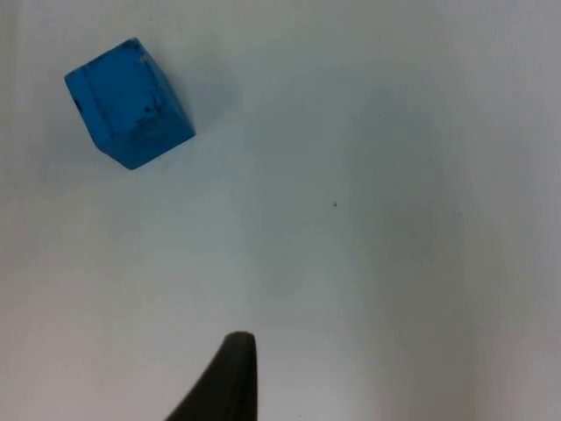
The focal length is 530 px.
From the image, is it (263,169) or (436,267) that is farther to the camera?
(263,169)

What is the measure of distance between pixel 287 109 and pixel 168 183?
90 millimetres

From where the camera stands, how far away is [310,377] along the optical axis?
1.021 feet

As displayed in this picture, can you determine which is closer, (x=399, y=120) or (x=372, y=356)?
(x=372, y=356)

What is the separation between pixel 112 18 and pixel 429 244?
260mm

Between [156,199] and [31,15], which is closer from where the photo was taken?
[156,199]

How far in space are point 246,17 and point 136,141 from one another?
11.6 cm

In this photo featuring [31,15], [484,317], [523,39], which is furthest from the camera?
[31,15]

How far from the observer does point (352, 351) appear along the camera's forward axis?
1.020ft

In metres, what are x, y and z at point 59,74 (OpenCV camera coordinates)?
(-0.151, -0.104, 0.369)

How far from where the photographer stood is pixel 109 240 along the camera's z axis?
0.343 m

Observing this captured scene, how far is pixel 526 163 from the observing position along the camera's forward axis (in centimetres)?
31.7

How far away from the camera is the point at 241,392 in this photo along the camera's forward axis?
87mm

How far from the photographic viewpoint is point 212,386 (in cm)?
8.9

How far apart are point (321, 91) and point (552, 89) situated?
13.8 cm

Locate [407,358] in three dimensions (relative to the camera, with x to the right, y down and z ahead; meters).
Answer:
(0.073, 0.076, 0.306)

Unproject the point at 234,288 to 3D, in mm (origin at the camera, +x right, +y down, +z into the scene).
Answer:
(-28, 38, 327)

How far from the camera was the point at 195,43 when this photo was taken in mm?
359

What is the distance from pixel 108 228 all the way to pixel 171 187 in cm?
4.8

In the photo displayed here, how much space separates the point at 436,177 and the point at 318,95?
0.296ft

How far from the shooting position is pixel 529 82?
1.066 ft

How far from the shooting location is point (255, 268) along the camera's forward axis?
0.327m

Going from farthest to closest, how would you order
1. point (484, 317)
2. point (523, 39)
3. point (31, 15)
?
point (31, 15) > point (523, 39) > point (484, 317)
